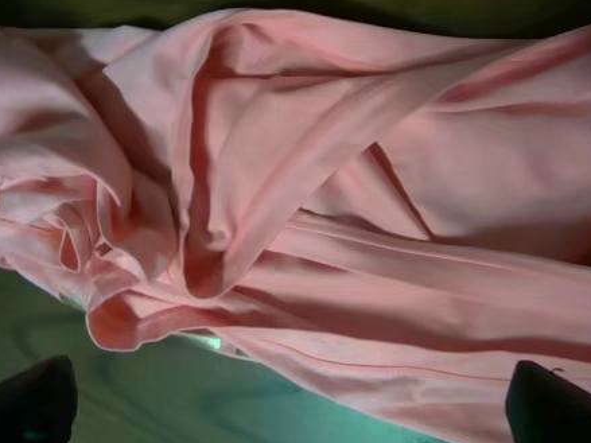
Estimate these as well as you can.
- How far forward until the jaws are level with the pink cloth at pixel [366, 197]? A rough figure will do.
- Roughly 5 in.
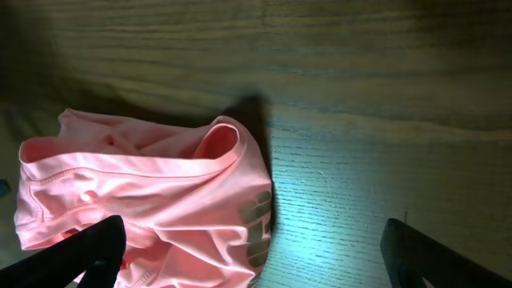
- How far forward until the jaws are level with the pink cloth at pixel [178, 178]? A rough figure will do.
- Roughly 4 in.
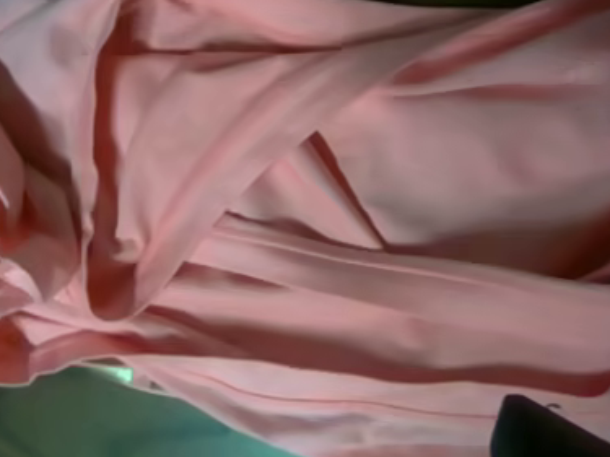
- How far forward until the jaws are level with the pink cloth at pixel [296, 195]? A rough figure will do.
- Roughly 5 in.
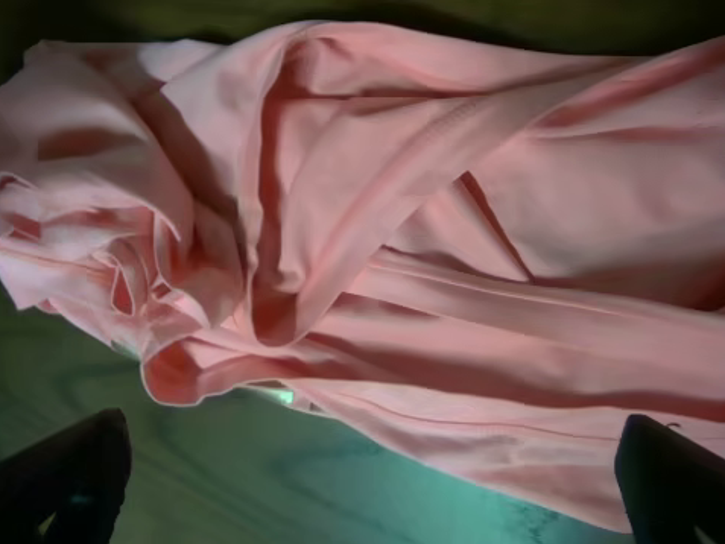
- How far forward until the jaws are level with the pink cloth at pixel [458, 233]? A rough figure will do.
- Roughly 5 in.
